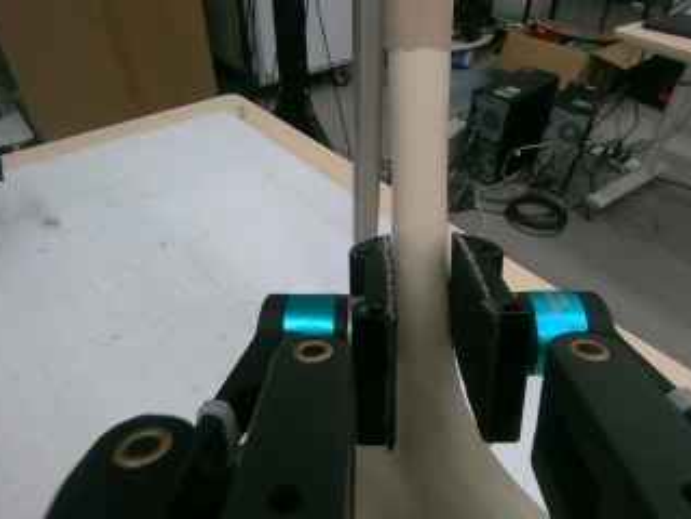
Question: Camera-to-surface at x=618, y=305 range? Answer in m. Round it. Number only.
Answer: 1.4

Question: please estimate depth for the pole at x=370, y=107
Answer in m. Round it. Number only.
Answer: 0.3

Question: Camera distance of the pale handle at x=419, y=163? Answer in m. Round it. Number only.
Answer: 0.1

Question: Along the viewing direction, how far away is the surface at x=551, y=96? Answer in m. Round it. Number only.
Answer: 1.8

Question: Does the surface at x=631, y=72 sit beyond the 1 m mark from the camera? Reply YES or NO.
Answer: YES

Question: What's the distance between the pale handle at x=419, y=163 and the pole at x=370, y=107? Answer in m. Round it. Number only.
Answer: 0.2

